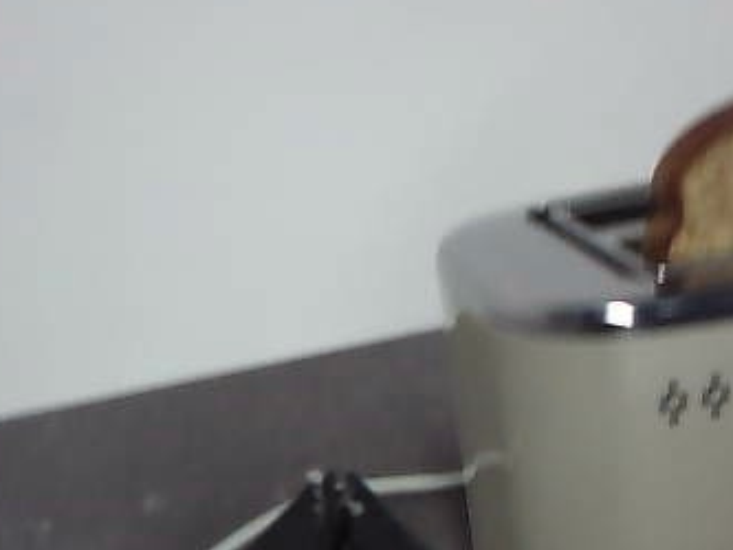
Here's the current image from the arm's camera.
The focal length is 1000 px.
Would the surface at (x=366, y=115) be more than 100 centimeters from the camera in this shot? No.
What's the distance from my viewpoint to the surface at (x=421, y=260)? ~78.9 centimeters.
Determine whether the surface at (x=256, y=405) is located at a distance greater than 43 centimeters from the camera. Yes.
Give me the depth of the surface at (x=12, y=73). ~69.2 centimeters.
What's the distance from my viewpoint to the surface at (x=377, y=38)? ~73.8 centimeters.
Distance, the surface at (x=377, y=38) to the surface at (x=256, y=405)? ~28.2 centimeters.
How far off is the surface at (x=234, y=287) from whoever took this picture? ~76.3 centimeters.
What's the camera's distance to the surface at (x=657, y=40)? ~78.2 centimeters.
